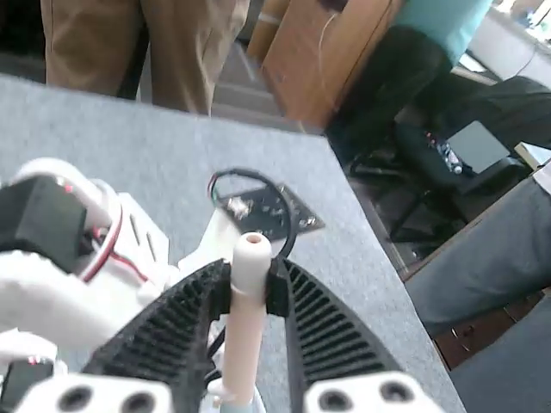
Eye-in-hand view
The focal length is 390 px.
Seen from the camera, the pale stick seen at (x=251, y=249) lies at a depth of 12.1 centimeters.
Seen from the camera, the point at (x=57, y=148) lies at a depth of 51.9 centimeters.
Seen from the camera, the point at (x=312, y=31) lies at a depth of 189.5 centimeters.
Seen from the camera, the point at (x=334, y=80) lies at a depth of 191.9 centimeters.
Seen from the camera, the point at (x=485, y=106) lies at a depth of 164.2 centimeters.
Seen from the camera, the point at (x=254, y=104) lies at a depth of 205.7 centimeters.
